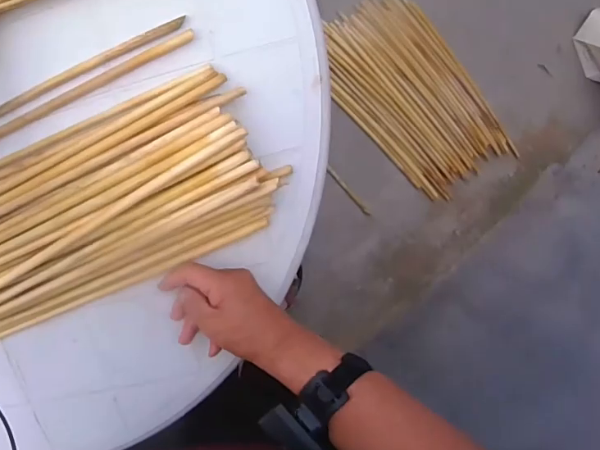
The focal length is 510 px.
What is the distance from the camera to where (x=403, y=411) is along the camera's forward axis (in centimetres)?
39.4

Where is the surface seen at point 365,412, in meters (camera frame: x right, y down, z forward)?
(0.061, 0.154, 0.399)

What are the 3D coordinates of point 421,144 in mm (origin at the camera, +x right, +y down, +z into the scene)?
(327, -201, 1296)

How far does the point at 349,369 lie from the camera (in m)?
0.417

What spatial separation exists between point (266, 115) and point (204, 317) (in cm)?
19.4

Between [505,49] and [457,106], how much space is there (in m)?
0.285

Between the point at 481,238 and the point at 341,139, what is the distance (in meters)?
0.524

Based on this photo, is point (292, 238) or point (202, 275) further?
point (292, 238)

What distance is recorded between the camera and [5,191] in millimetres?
413

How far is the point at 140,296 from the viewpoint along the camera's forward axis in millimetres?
479

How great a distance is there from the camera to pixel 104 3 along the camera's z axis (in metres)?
0.404

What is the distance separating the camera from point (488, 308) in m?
1.061

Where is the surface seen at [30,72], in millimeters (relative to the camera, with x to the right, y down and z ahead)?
(-244, -142, 401)

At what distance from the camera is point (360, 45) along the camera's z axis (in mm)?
1201

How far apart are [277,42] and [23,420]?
500 millimetres

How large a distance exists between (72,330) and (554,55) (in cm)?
150.6

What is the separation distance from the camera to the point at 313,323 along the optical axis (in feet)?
4.707

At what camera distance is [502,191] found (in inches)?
56.59

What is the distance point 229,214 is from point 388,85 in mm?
910
